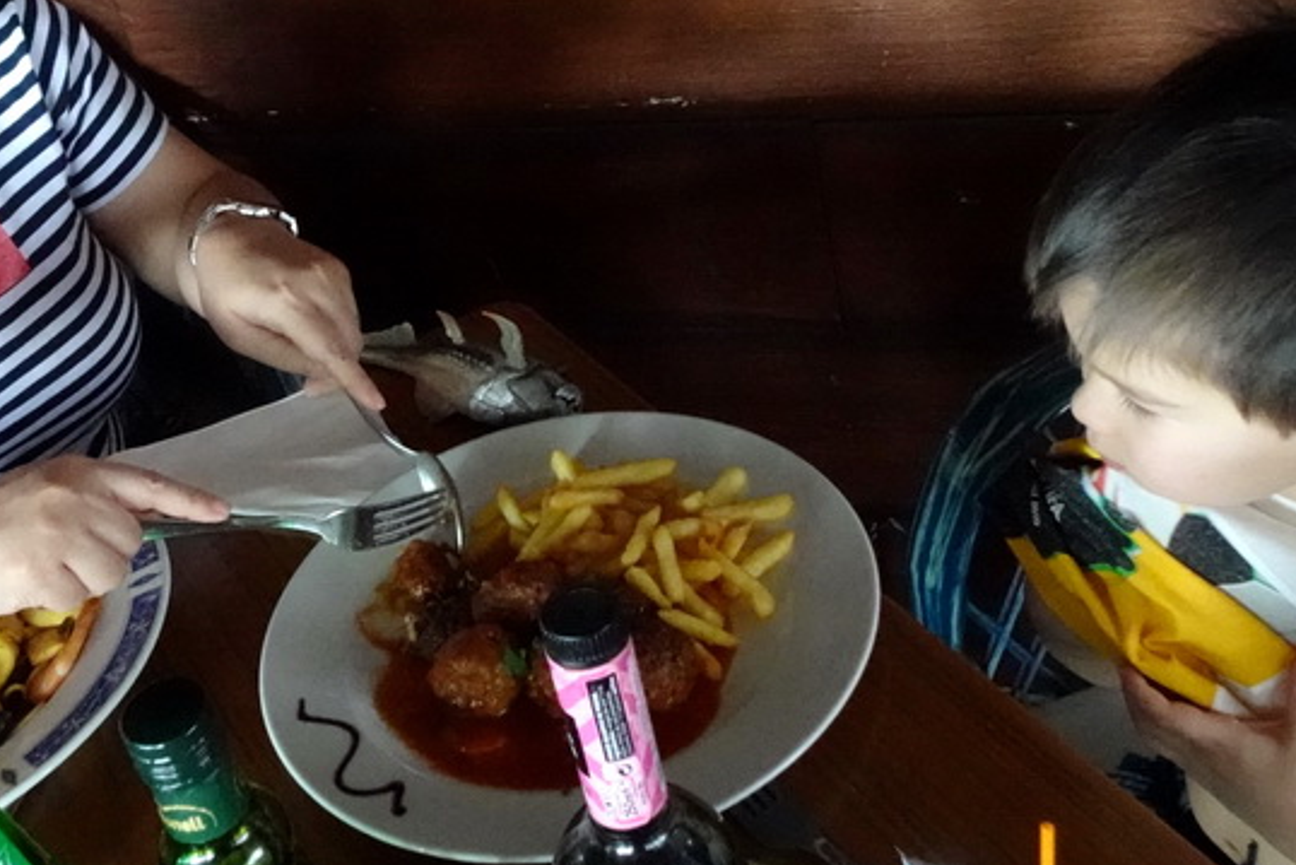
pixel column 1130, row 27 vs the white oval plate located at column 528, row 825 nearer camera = white oval plate located at column 528, row 825
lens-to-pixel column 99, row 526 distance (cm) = 83.2
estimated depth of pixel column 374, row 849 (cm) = 79.6
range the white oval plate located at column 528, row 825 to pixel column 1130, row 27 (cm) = 72.7
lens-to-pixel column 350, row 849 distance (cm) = 79.8
